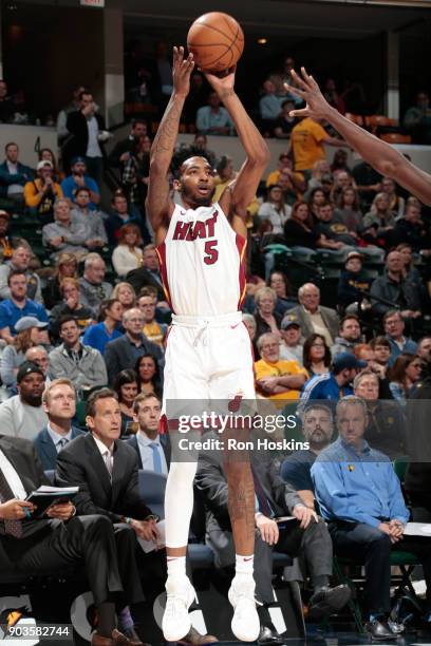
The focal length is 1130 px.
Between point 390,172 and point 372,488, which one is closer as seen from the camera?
point 390,172

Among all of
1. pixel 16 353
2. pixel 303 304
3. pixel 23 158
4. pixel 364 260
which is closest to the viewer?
pixel 16 353

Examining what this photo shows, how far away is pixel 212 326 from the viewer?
6.00m

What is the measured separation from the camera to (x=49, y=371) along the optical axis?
998 centimetres

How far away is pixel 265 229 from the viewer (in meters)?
14.7

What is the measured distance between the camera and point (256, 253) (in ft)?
47.5

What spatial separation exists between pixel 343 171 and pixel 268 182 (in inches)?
50.1

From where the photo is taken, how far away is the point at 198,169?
607cm

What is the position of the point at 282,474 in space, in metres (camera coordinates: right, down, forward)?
(0.47, 1.07, 7.91)

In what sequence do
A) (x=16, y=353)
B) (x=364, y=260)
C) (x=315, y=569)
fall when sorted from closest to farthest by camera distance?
(x=315, y=569), (x=16, y=353), (x=364, y=260)

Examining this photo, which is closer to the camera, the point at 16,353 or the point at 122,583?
the point at 122,583

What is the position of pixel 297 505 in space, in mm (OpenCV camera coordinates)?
(552, 1228, 7582)

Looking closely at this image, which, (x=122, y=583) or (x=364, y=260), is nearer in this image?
(x=122, y=583)

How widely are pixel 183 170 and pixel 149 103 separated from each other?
44.0ft

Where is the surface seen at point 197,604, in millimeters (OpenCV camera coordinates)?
(-119, 1814, 7250)

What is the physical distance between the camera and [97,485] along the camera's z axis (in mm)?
7297

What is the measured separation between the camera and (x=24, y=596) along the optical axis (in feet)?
22.9

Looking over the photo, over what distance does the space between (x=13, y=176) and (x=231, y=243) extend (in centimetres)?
971

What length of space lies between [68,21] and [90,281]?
10.8 m

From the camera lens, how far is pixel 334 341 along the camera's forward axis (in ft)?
40.7

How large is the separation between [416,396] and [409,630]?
2347mm

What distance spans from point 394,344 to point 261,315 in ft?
5.31

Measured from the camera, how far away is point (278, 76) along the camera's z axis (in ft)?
68.9
